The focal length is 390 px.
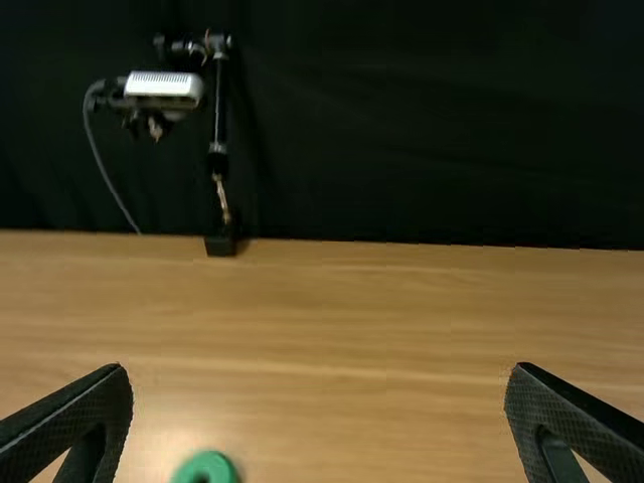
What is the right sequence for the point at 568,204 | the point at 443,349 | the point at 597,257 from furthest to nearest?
1. the point at 568,204
2. the point at 597,257
3. the point at 443,349

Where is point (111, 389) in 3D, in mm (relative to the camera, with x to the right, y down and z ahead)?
(-46, 33, 87)

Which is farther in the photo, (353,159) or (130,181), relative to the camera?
(130,181)

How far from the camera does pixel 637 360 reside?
0.420 meters

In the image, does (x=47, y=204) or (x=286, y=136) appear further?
(x=47, y=204)

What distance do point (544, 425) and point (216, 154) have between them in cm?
54.3

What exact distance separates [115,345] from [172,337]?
70 millimetres

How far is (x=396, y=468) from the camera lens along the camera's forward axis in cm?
35.1

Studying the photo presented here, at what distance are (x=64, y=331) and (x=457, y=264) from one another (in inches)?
21.14

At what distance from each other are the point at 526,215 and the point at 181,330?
0.549 m

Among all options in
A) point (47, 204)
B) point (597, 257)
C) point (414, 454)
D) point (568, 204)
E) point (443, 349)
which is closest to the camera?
point (414, 454)

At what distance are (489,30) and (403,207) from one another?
28.3 cm

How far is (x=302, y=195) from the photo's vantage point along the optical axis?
69.5 centimetres

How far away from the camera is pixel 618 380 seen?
0.404 m

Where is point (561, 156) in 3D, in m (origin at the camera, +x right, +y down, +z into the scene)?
(0.357, -0.126, 0.561)

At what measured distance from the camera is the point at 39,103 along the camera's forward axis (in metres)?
0.694

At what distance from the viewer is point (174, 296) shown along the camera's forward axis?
0.541 metres

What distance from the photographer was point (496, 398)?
1.300 feet

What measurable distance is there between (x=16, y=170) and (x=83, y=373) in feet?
1.904

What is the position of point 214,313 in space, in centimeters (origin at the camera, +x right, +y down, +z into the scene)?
(-13.2, 9.2, 51.0)

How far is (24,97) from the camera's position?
2.277ft

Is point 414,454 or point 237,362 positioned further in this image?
point 237,362

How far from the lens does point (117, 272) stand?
23.13 inches
